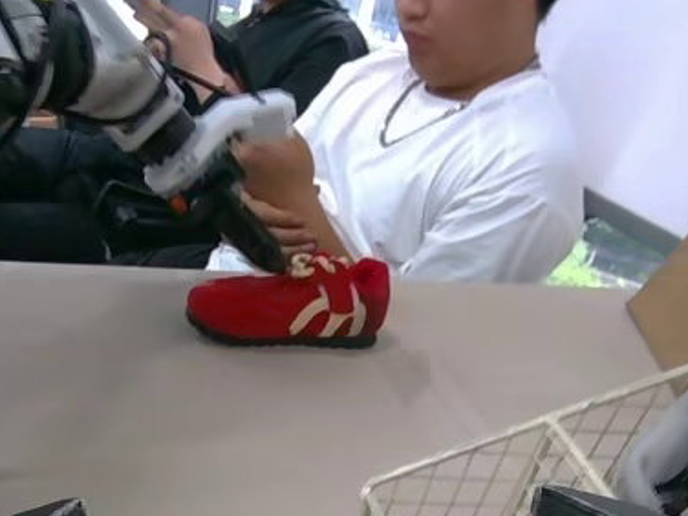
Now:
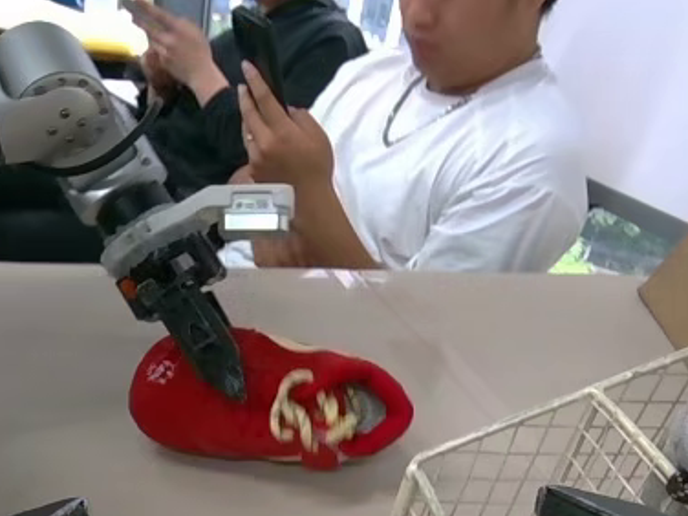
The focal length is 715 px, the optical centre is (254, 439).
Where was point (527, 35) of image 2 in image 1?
[525, 39]
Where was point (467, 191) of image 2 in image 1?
[463, 198]
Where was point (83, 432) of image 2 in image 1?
[55, 436]
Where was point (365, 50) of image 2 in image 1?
[365, 51]
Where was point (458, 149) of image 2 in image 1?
[455, 154]
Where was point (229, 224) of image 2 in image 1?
moved
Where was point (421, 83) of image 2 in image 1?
[420, 85]
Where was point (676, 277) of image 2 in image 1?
[664, 293]
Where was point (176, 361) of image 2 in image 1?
moved
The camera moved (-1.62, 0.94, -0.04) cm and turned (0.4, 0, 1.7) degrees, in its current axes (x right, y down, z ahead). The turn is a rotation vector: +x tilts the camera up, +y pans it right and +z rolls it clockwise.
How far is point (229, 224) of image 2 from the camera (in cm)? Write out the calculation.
Same point in image 1: it moved, so can't triangulate
Estimated depth ~ 39.7 cm
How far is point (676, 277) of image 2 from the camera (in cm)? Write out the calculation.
Same point in image 1: (664, 293)
Lens distortion: too large to triangulate
Estimated depth ~ 68.7 cm
